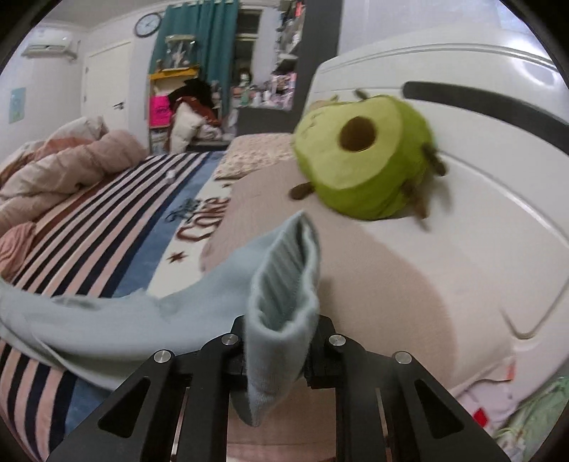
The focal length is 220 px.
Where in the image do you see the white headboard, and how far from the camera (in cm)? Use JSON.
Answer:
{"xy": [444, 142], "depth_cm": 30.8}

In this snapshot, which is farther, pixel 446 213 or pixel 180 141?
pixel 180 141

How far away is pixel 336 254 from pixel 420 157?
0.252 meters

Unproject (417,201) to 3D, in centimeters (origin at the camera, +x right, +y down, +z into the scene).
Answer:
(23.8, -6.9, 31.9)

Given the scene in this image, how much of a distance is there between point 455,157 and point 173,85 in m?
2.981

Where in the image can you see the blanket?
(89, 241)

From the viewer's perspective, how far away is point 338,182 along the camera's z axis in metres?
0.390

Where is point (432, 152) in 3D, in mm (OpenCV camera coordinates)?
(278, -161, 301)

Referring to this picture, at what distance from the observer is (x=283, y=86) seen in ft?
5.564

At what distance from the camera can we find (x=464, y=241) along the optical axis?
0.891 feet

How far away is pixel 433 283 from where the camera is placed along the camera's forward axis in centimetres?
19.4

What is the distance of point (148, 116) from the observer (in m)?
2.052

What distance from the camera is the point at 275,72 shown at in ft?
6.241

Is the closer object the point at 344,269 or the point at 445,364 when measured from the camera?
the point at 445,364

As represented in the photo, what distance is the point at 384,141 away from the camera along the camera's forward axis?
0.333 metres

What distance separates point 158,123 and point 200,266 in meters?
2.696

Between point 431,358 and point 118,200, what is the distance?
0.854 meters

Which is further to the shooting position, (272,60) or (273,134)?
(272,60)

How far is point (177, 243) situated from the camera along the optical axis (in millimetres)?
427
